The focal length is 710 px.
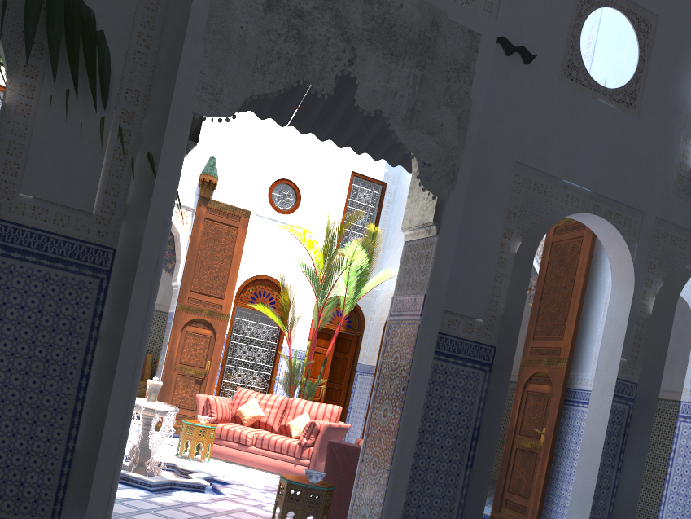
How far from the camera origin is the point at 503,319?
11.4 feet

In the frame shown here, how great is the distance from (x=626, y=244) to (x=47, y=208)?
106 inches

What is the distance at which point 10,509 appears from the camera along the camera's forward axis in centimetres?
247

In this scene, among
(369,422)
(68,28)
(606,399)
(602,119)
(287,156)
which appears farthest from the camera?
(287,156)

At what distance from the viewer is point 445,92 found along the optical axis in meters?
3.08

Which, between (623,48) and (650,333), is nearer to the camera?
(650,333)

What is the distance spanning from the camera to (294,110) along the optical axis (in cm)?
378

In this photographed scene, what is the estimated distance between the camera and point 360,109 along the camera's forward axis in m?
2.90

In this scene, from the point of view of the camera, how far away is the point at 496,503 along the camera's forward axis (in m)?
5.46

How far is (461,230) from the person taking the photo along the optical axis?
11.2ft

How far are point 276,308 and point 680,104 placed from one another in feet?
15.7

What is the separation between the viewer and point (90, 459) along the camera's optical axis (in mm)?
2618

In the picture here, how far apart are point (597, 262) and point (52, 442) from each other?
13.7 ft

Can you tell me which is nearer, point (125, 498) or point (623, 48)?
point (125, 498)

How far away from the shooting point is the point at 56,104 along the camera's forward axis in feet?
8.79

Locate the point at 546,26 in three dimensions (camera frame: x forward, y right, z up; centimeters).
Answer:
(370, 96, 110)

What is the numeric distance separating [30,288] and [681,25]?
3553mm

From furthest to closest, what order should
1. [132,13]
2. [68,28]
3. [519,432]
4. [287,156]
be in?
[287,156] → [519,432] → [132,13] → [68,28]

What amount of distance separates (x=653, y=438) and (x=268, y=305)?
164 inches

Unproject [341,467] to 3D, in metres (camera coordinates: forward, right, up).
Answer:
(4.04, -0.02, -1.21)

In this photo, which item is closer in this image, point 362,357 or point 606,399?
point 606,399

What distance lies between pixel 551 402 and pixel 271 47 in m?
3.54

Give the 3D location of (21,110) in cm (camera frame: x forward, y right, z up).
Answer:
(263, -116, 53)
